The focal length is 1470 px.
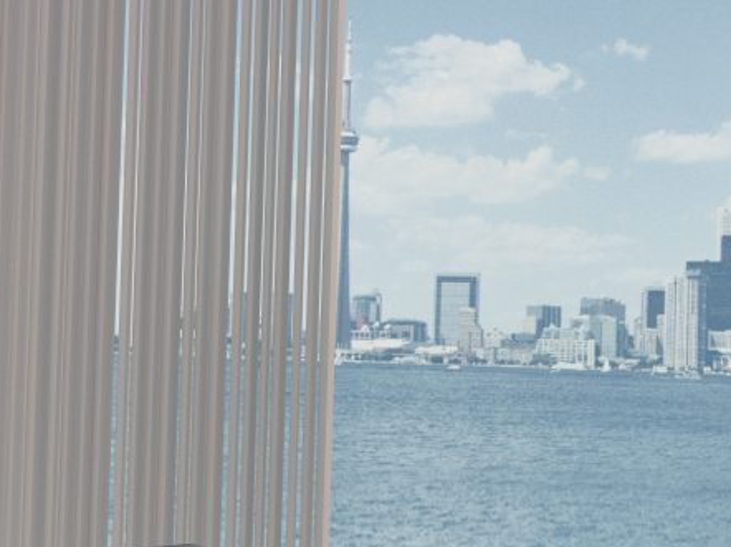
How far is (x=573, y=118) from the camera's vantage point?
105 feet

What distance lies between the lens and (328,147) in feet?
8.94

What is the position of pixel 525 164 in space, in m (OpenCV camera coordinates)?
(3.44, -2.35, 32.04)

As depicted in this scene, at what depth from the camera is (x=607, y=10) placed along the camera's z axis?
3197 centimetres

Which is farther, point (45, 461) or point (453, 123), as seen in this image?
point (453, 123)

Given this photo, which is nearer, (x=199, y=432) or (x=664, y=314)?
(x=199, y=432)

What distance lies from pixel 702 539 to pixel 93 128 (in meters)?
29.8

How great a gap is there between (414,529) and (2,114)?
98.4 feet

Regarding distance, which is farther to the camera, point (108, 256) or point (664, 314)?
point (664, 314)

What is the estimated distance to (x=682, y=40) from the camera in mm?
31643

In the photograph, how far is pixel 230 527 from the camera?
8.60 ft

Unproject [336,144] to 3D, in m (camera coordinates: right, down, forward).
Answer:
(-0.05, -0.24, 2.74)

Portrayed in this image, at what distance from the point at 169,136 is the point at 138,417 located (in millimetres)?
506

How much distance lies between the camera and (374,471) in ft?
105

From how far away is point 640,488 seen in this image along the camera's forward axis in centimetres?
3112

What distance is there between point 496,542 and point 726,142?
9.79 m

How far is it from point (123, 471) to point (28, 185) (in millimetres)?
531

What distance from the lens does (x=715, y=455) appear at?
30.9 metres

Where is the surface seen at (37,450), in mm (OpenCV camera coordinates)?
(-572, 308, 2525)

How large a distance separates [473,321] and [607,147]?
15.4 ft

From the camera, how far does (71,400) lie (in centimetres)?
255
